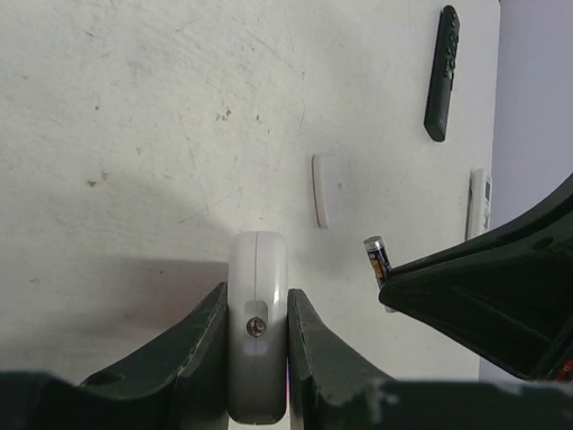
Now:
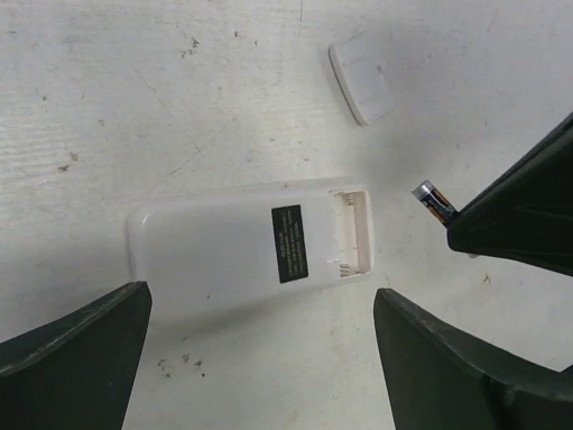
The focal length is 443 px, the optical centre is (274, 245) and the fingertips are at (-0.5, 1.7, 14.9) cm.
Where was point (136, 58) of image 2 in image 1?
[182, 105]
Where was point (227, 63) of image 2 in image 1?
[246, 139]
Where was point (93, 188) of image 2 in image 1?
[112, 212]
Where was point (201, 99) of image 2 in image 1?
[220, 161]
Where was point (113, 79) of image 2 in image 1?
[160, 115]
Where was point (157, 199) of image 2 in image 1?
[163, 242]
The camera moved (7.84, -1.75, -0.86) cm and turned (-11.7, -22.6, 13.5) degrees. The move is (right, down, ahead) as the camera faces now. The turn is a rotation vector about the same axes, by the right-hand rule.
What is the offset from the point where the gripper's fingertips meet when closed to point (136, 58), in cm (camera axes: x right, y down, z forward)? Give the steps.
In image 1: (182, 105)
Lens distortion: small
Without the rotation = (182, 105) rotated by (11.7, 22.6, -13.5) degrees = (314, 8)
Shift in x = 314 - 136 = 178 px
Pixels from centre = 314 - 274 = 40 px
Depth = (focal length · move right - pixels from centre · move ahead) / shift = (443 · 7.84 - 40 · (-0.86)) / 178 = (3473.12 - (-34.4)) / 178 = 3507.52 / 178 = 19.7 cm
Right of the camera = (x - centre x) · depth / focal length = (136 - 274) · 19.7 / 443 = -6.1 cm
Down from the camera = (y - centre y) · depth / focal length = (58 - 245) · 19.7 / 443 = -8.3 cm
Offset = (right, down, depth) - fingertips = (-6.1, -8.3, 19.7) - (-0.5, 1.7, 14.9) = (-5.6, -10.0, 4.8) cm
Between the fingers? no
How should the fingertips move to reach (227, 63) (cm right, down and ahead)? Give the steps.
In image 1: (246, 139)
Lens distortion: small
Without the rotation = (246, 139) rotated by (11.7, 22.6, -13.5) degrees = (390, 18)
Shift in x = 390 - 227 = 163 px
Pixels from centre = 390 - 274 = 116 px
Depth = (focal length · move right - pixels from centre · move ahead) / shift = (443 · 7.84 - 116 · (-0.86)) / 163 = (3473.12 - (-99.76)) / 163 = 3572.88 / 163 = 21.9 cm
Right of the camera = (x - centre x) · depth / focal length = (227 - 274) · 21.9 / 443 = -2.3 cm
Down from the camera = (y - centre y) · depth / focal length = (63 - 245) · 21.9 / 443 = -9.0 cm
Offset = (right, down, depth) - fingertips = (-2.3, -9.0, 21.9) - (-0.5, 1.7, 14.9) = (-1.8, -10.7, 7.0) cm
Between the fingers? no
